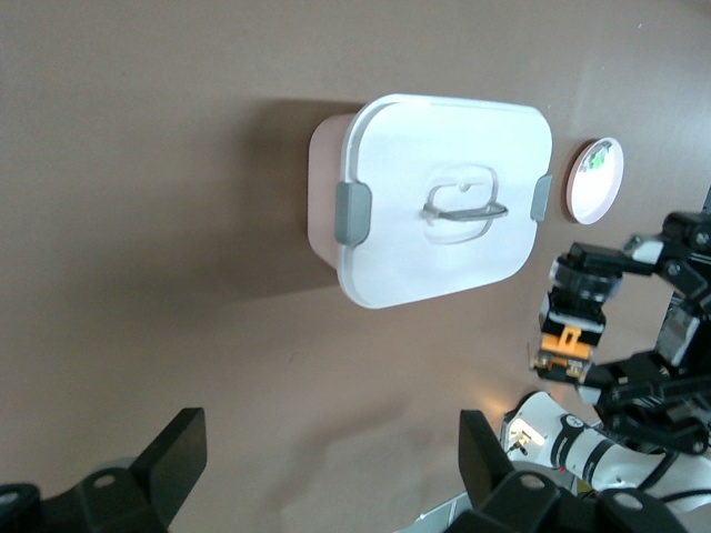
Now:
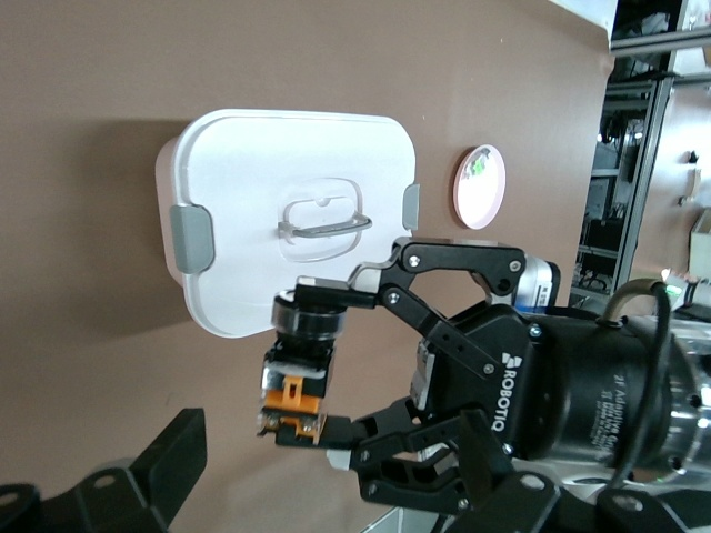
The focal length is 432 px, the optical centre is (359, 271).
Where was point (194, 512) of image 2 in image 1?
[301, 462]
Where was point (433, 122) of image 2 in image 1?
[558, 112]
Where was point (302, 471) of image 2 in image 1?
[393, 440]
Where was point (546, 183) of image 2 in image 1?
[663, 181]
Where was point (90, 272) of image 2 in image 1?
[246, 236]
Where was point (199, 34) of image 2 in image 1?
[358, 21]
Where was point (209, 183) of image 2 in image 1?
[373, 164]
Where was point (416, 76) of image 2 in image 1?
[547, 63]
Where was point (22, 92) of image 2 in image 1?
[214, 74]
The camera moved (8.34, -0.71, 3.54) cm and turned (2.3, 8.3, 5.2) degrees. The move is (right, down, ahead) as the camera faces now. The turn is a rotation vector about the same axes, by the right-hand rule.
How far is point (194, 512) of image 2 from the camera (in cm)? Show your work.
Match in image 1: (301, 462)
Lens distortion: small
Corrected for the turn = (301, 462) rotated by (-2.3, -8.3, -5.2) degrees = (253, 497)
Parallax in x = 253 - 194 = 59 px
Pixels from centre = 253 - 359 = -106 px
Depth = (focal length * move right - pixels from centre * move ahead) / parallax = (432 * 8.34 - (-106) * 3.54) / 59 = (3602.88 - (-375.24)) / 59 = 3978.12 / 59 = 67.4 cm
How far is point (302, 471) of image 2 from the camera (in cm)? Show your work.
Match in image 1: (393, 440)
Lens distortion: small
Corrected for the turn = (393, 440) rotated by (-2.3, -8.3, -5.2) degrees = (347, 459)
Parallax in x = 347 - 302 = 45 px
Pixels from centre = 347 - 359 = -12 px
Depth = (focal length * move right - pixels from centre * move ahead) / parallax = (432 * 8.34 - (-12) * 3.54) / 45 = (3602.88 - (-42.48)) / 45 = 3645.36 / 45 = 81.0 cm
